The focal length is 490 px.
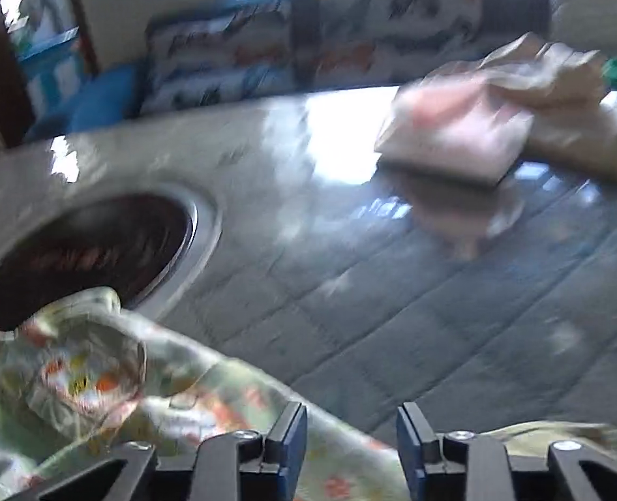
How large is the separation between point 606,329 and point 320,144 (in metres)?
0.33

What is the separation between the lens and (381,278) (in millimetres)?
298

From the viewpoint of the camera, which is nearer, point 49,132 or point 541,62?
point 541,62

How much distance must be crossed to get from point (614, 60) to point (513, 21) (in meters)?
0.43

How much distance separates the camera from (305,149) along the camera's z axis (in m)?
0.48

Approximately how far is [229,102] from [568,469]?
5.722 feet

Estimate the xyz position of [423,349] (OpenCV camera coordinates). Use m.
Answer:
(0.060, 0.052, 0.245)

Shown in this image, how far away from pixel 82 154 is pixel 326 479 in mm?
593

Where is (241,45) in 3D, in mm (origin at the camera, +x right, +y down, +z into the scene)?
(-269, -799, 1751)

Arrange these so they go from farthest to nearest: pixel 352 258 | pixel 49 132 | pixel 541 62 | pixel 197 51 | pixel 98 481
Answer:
1. pixel 197 51
2. pixel 49 132
3. pixel 541 62
4. pixel 352 258
5. pixel 98 481

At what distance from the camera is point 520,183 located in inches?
14.27

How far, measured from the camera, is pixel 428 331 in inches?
10.02

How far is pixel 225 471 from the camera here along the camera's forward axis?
2.99 inches

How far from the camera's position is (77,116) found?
1.47m

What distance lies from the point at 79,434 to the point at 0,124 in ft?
9.60

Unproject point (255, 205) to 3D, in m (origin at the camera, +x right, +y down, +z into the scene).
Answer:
(-0.044, -0.037, 0.400)

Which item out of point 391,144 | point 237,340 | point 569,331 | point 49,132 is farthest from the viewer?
point 49,132

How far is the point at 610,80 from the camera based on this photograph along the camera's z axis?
124.2 cm

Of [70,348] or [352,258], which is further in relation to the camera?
[352,258]

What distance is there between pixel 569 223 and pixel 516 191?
2.19 inches

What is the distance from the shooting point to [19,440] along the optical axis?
0.23 meters

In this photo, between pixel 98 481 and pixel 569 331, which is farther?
pixel 569 331

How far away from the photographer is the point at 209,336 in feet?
0.93
